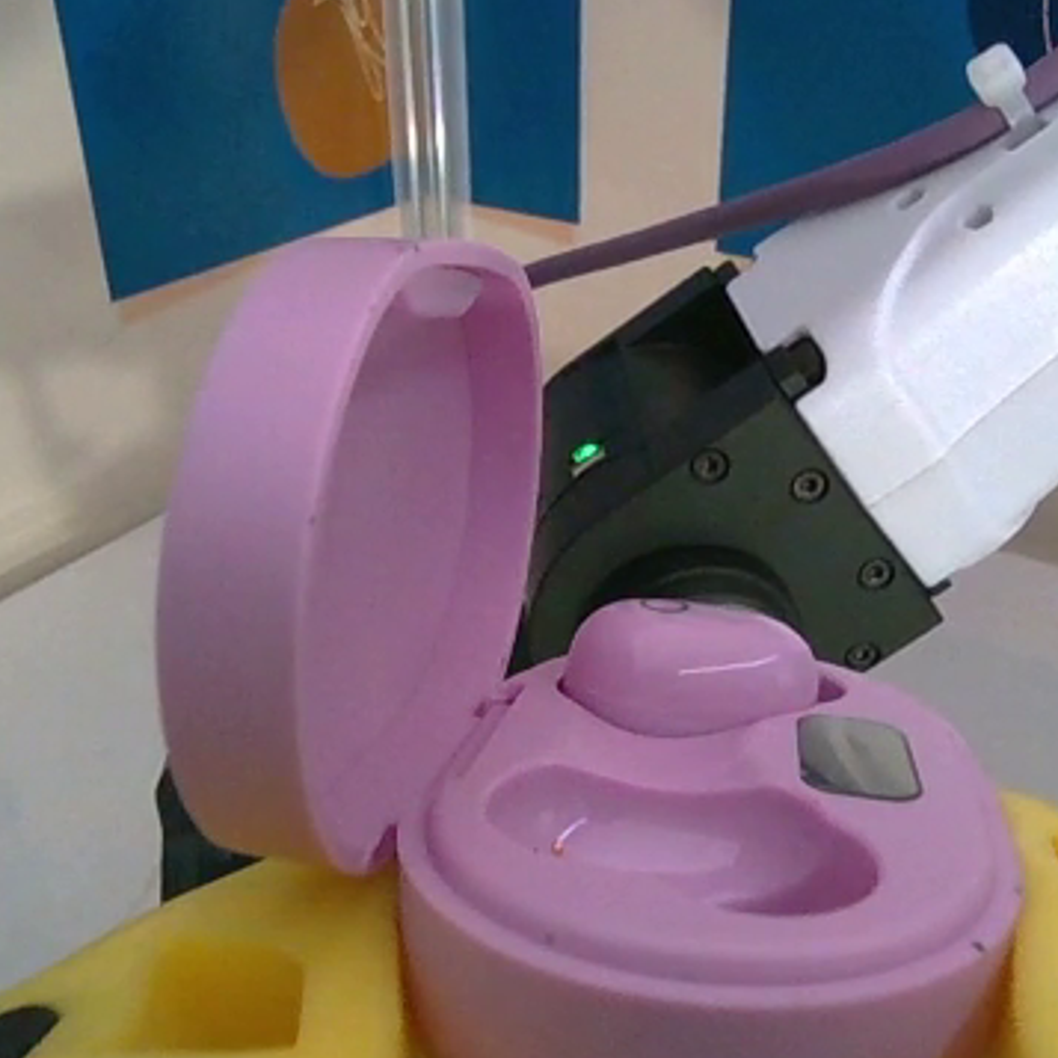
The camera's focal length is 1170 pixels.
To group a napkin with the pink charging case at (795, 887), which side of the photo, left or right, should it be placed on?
Right
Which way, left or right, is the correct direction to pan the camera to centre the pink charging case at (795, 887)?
Right
